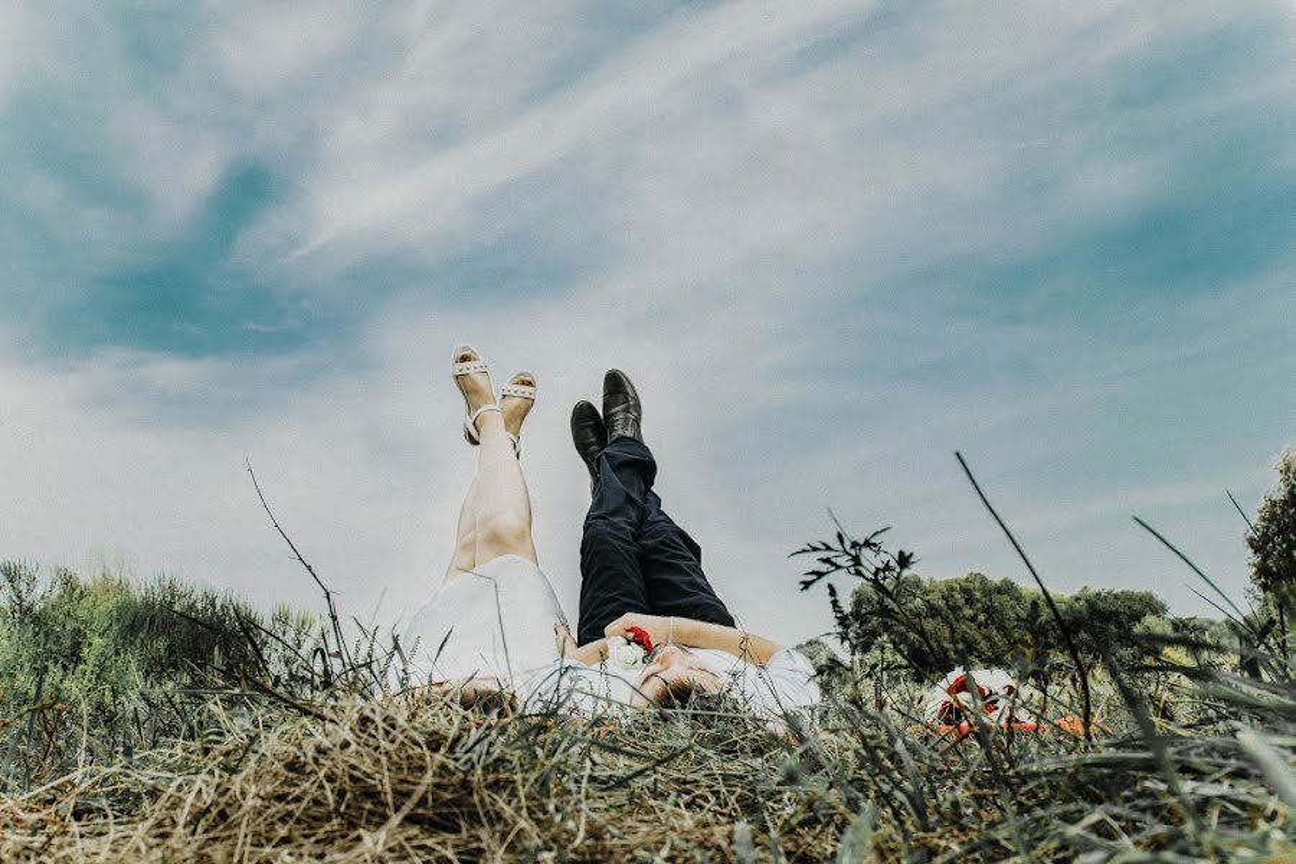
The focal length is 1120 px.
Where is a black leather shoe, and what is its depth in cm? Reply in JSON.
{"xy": [588, 437], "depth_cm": 338.6}
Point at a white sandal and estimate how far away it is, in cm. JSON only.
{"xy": [468, 408], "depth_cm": 318.1}
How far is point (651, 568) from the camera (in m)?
2.662
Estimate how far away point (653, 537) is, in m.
2.707
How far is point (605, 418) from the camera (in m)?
3.375
